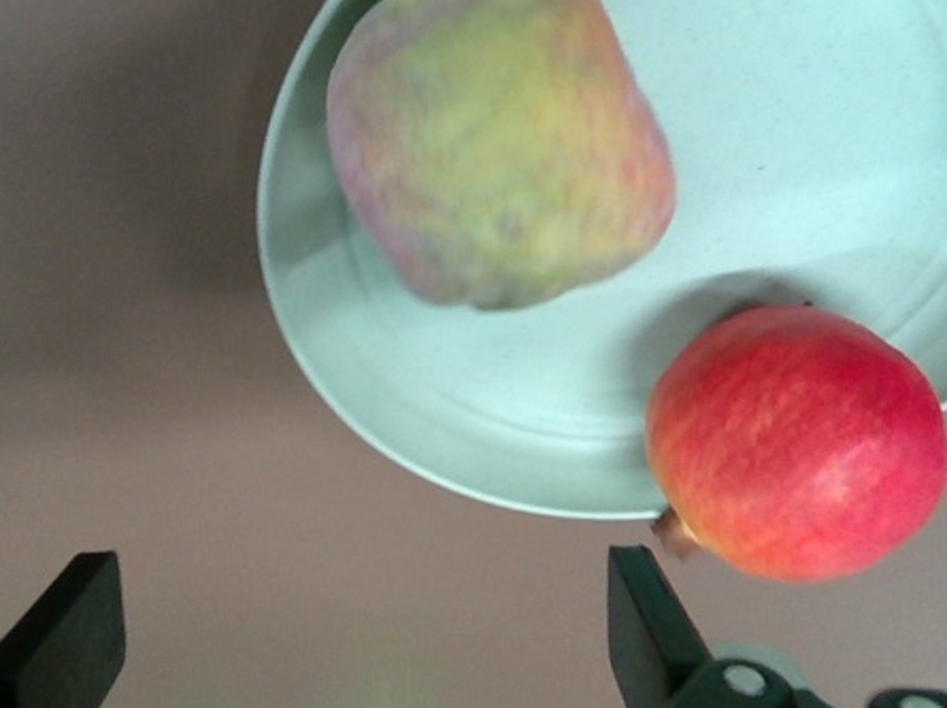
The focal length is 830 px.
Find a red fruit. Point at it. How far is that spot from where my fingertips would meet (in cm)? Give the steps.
Where the fingertips would meet: pixel (365, 566), depth: about 16.4 cm
Red fruit: pixel (794, 432), depth: about 19.0 cm
Forward = object depth - fingertip depth = 19.0 - 16.4 = 2.6 cm
Right of the fingertips: about 9.8 cm
Down from the fingertips: about -2.1 cm
Total distance = sqrt(forward^2 + right^2 + down^2) = sqrt(2.6^2 + 9.8^2 + (-2.1)^2) = 10.4 cm
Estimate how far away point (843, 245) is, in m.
0.251
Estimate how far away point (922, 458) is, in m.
0.194
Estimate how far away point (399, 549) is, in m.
0.335
